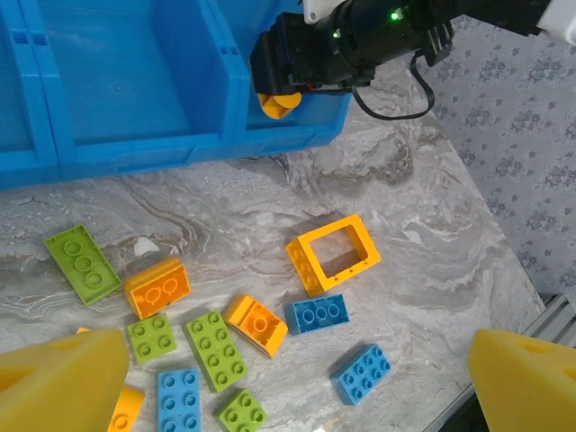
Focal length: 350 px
Which direction, right or left, gets the blue brick seen at (364, 371) over to the orange brick seen at (160, 285)?
Answer: left
Determine whether the green brick seen at (88, 272) lies to the left or right of the gripper fingers in image coordinates.
Answer: left
Say the robot moves its gripper 0.08 metres forward in the direction it's pointing. Would the fingertips end up past where they'd be level with the green brick seen at (88, 272)? True or false?
Answer: False
Looking at this image, if the gripper moves 0.1 metres forward, will the fingertips travel beyond the blue brick seen at (364, 371)? True or false?
Answer: False
